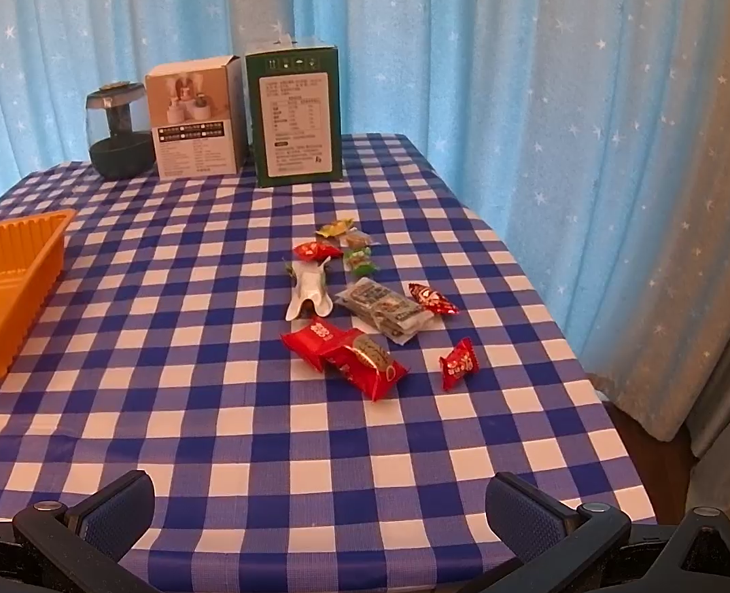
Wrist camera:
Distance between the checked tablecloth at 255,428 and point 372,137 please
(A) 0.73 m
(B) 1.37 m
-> A
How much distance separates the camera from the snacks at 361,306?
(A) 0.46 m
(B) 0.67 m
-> A
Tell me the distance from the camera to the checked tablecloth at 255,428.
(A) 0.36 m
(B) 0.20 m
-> A
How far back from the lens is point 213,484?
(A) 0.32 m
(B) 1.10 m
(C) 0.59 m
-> A
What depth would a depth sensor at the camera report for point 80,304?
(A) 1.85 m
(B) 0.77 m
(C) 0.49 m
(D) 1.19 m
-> C
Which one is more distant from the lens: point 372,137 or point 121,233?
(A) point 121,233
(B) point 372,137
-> B
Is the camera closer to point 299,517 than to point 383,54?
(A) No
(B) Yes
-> B
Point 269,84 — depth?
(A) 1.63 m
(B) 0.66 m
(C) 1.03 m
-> B
